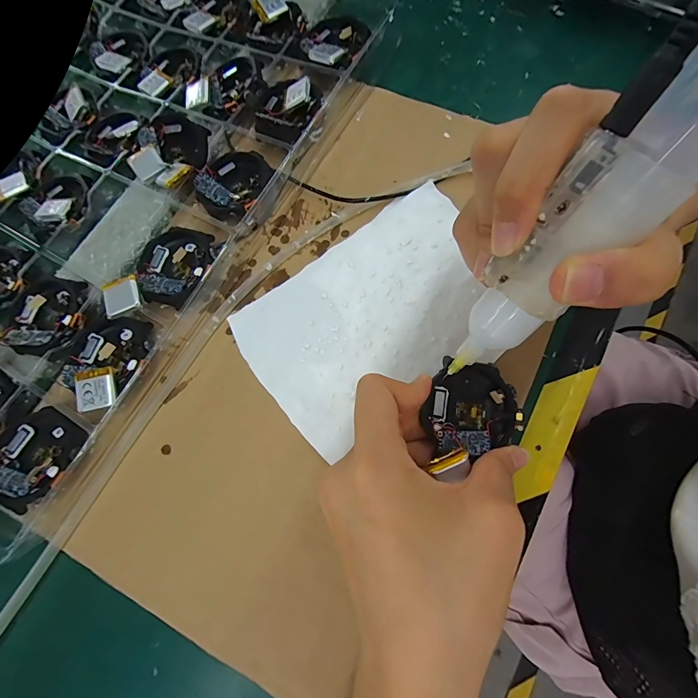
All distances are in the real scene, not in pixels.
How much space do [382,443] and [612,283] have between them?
0.093 m

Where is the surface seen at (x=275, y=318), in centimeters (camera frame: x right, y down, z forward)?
(-4.7, -2.0, 22.2)

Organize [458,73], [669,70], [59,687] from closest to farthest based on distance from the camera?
[669,70]
[59,687]
[458,73]

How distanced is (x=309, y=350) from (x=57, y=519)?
172mm

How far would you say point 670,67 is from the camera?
85 mm

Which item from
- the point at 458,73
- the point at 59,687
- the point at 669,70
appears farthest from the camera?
the point at 458,73

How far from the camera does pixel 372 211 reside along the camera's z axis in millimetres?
239

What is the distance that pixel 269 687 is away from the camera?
17.3 centimetres

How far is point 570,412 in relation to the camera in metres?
0.200

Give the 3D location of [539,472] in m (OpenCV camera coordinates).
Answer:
(0.105, 0.068, 0.193)

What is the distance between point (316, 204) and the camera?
24.7cm

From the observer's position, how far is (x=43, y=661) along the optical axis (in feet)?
0.597

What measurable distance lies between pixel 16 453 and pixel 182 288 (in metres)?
0.134

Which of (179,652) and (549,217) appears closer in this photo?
(549,217)

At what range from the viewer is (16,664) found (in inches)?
7.15

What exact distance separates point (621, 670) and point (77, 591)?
344 mm

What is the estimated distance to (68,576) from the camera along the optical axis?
19.0 centimetres

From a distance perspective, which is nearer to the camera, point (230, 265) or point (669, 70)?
point (669, 70)

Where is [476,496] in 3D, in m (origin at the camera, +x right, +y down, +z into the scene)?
(0.050, 0.058, 0.138)

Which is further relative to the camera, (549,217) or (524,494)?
(524,494)

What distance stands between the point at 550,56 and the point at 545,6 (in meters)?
0.056

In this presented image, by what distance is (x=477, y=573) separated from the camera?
0.400 feet

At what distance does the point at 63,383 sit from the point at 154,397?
0.049 meters
